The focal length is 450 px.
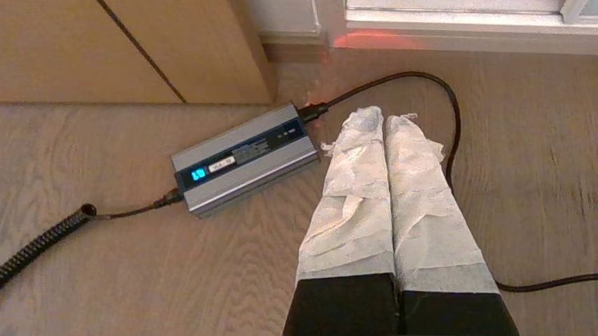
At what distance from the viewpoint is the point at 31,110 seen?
91.0 cm

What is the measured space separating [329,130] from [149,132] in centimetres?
33.6

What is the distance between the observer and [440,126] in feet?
2.565

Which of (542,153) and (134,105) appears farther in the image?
(134,105)

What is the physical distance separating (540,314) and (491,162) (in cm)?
25.0

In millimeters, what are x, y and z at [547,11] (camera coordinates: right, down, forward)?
(435, -275, 745)

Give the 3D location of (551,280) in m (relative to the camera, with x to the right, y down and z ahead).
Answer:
(0.390, 0.174, 0.675)

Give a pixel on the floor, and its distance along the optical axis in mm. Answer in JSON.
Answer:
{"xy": [584, 166], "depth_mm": 724}

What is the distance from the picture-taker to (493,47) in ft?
2.640

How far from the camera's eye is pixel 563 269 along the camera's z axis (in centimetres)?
67.8

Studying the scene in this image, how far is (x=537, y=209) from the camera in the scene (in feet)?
2.339

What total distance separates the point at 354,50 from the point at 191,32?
13.53 inches

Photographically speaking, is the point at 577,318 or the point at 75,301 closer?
the point at 577,318

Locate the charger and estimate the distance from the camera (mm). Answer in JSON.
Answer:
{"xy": [246, 155], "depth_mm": 759}

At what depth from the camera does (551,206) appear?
71.1cm

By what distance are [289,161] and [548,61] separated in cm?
51.5

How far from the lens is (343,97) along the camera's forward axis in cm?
81.5

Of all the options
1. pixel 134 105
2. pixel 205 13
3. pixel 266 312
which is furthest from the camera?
pixel 134 105

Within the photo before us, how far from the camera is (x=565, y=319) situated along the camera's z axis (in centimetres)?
65.6
